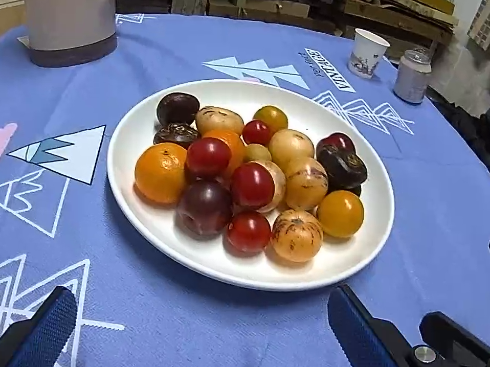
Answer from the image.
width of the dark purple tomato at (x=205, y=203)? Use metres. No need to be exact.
0.04 metres.
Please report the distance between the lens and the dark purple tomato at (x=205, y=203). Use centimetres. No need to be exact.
21 centimetres.
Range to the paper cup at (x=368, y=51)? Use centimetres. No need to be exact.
48 centimetres.
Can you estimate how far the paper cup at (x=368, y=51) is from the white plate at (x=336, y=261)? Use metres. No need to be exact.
0.47 metres.
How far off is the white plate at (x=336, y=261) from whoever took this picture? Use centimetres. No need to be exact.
22 centimetres.
